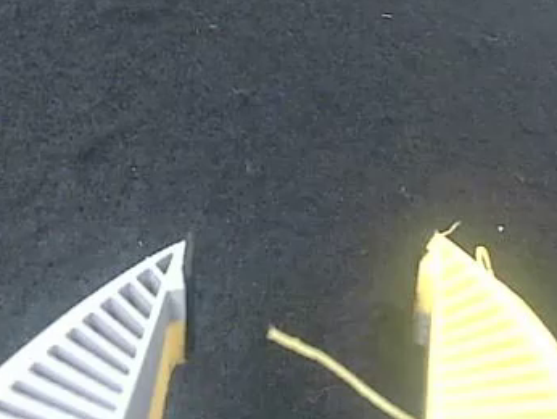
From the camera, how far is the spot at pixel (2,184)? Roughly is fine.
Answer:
Approx. 21 centimetres.
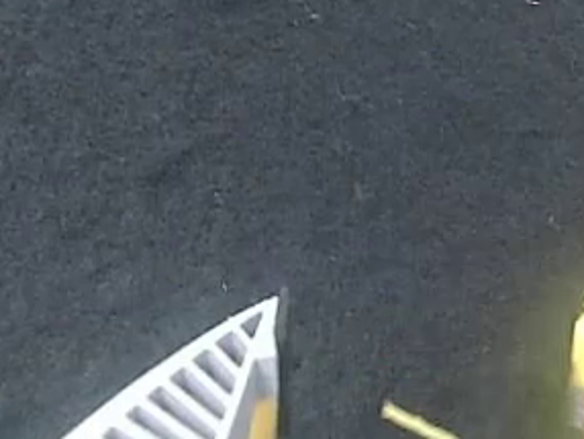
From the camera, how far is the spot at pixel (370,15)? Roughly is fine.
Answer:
Approx. 26 centimetres.
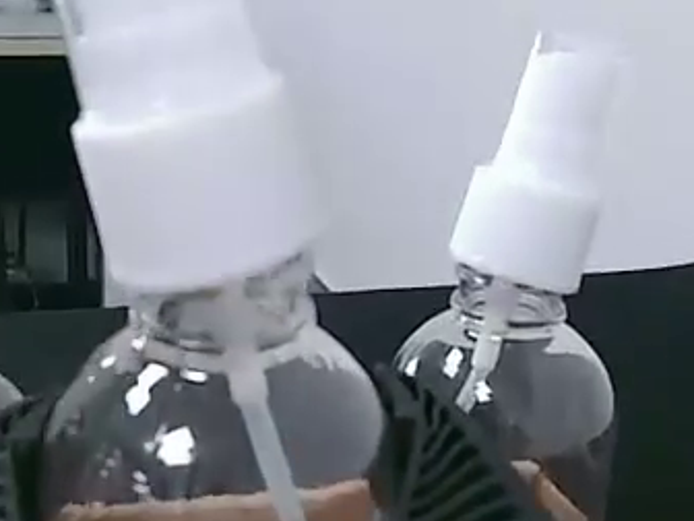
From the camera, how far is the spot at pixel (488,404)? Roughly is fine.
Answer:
Approx. 17 centimetres.
